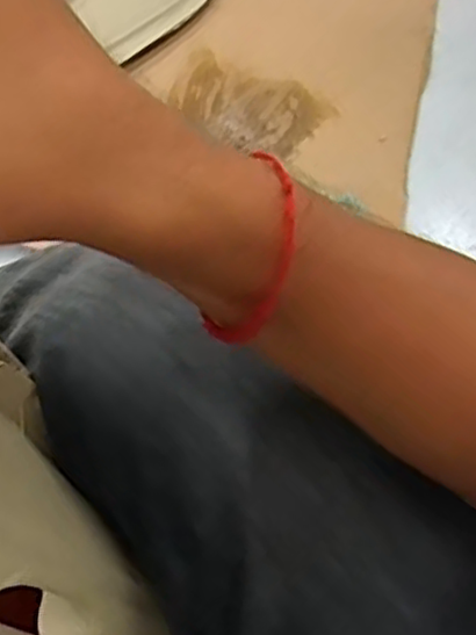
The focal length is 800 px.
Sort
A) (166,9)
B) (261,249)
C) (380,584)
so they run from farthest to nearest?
(166,9) > (380,584) > (261,249)

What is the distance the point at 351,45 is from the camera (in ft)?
3.374

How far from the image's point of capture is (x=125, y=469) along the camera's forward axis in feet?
1.168

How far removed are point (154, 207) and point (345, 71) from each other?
2.972ft

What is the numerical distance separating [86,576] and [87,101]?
243mm

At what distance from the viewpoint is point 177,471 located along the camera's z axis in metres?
0.340

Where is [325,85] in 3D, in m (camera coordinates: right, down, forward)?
(0.116, -0.308, 1.048)

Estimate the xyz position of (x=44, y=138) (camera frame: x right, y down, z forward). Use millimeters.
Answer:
(-42, -38, 169)

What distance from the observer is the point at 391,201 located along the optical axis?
86.9cm

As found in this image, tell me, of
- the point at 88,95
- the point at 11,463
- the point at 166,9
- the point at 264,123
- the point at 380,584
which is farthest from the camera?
the point at 166,9

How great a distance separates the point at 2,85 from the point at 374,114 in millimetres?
778

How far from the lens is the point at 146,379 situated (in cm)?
33.4

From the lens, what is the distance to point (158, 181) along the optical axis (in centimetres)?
18.9

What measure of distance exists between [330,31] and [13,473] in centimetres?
86.7

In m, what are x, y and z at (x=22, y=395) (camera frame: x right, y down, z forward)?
(-0.099, 0.035, 0.365)

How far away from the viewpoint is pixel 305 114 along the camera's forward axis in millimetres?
893

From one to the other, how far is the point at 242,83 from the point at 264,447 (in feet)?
2.172

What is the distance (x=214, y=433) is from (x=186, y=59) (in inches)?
29.28

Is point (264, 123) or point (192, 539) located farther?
point (264, 123)

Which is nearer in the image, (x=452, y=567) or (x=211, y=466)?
(x=211, y=466)

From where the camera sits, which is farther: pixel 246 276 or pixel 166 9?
pixel 166 9

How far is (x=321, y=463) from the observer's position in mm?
346

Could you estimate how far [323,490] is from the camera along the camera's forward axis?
346 millimetres
